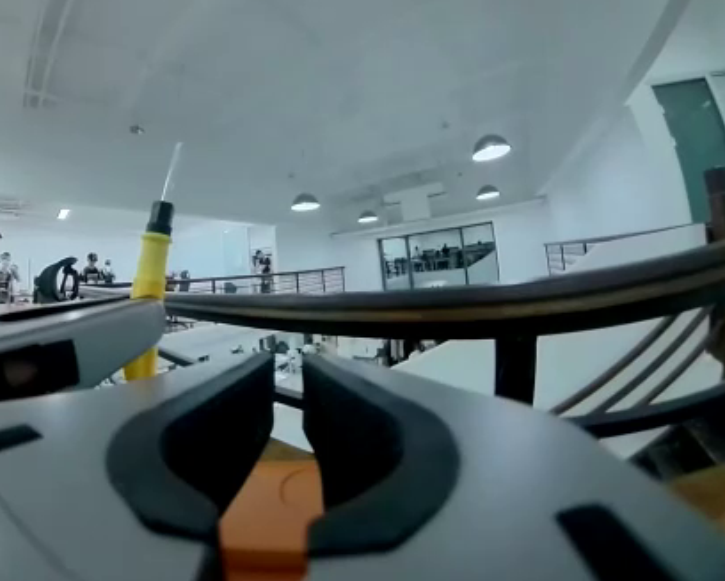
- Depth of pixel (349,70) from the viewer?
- 2.24 m
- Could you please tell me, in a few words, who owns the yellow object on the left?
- Sorry, the photo can't show that.
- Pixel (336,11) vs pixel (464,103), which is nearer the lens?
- pixel (336,11)
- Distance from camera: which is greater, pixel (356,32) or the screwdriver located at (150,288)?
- pixel (356,32)
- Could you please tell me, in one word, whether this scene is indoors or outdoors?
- Indoors
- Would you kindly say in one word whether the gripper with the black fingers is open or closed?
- Open
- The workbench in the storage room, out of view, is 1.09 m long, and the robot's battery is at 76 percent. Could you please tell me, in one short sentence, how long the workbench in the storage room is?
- The workbench in the storage room is 1.09 m long.
